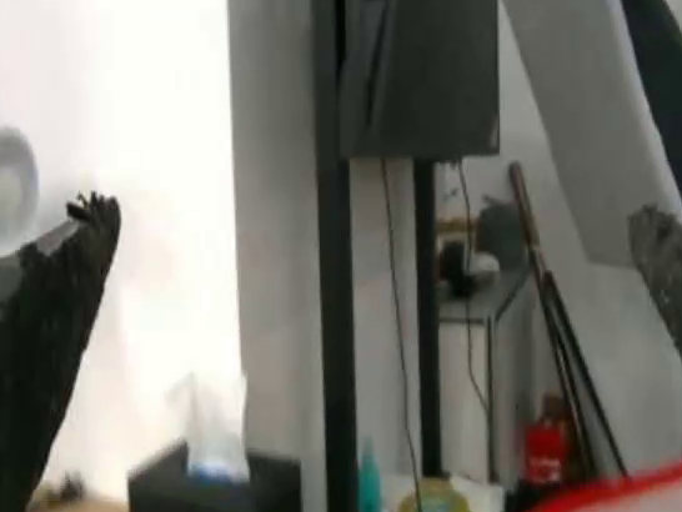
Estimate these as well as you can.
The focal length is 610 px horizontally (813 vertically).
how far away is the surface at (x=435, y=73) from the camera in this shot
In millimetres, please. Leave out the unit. 1093
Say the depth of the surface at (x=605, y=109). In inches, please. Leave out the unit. 60
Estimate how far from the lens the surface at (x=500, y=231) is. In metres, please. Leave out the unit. 2.64
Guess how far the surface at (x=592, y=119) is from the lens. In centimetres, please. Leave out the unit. 159
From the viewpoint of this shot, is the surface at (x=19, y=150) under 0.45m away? No
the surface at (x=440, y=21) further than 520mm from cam Yes
